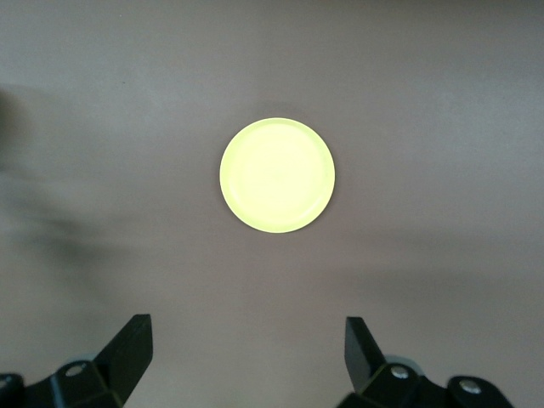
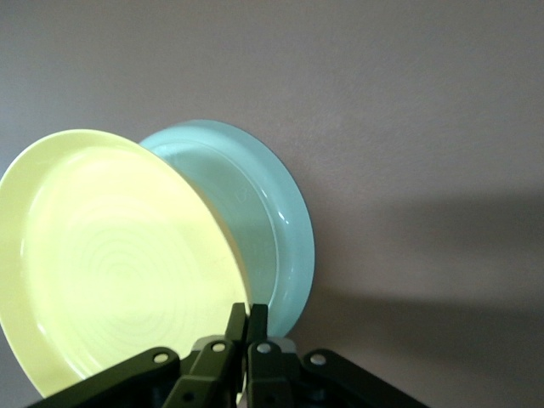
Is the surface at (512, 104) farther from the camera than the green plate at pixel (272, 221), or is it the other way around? The green plate at pixel (272, 221)
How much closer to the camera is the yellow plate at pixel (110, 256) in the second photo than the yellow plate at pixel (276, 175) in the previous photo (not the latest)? 345 millimeters
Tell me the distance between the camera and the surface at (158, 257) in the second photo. ~183 millimeters
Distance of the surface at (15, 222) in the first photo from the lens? ~587 millimeters
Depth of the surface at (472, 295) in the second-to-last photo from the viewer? ~564 millimeters
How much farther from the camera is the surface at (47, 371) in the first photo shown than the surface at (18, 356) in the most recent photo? 427 millimeters
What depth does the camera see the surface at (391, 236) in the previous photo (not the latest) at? ~555 millimeters
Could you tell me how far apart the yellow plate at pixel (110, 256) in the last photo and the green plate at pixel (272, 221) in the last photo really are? ~101 millimeters
